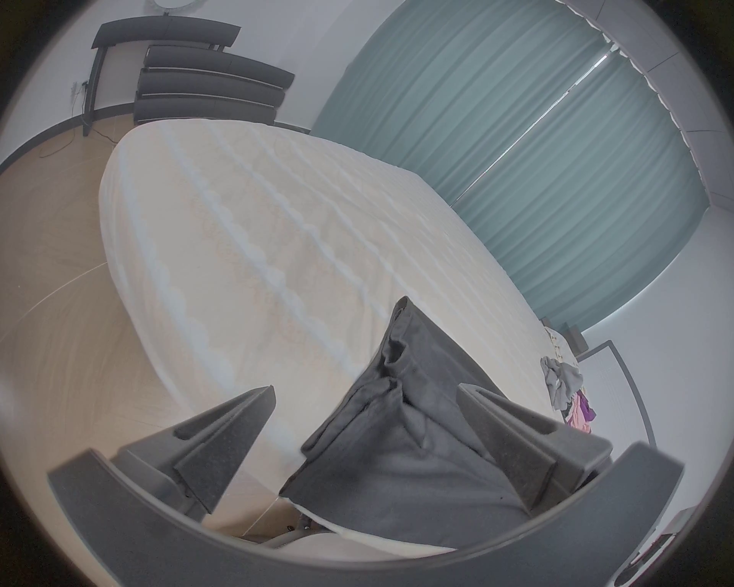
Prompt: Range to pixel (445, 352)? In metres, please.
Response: 0.232 metres

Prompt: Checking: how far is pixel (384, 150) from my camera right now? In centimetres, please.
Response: 150.9 centimetres

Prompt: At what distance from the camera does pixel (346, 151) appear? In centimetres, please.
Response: 54.5 centimetres

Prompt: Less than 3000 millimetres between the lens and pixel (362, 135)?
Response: yes

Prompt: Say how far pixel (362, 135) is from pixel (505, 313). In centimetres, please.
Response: 187.0 centimetres

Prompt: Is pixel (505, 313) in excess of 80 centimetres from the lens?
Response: no

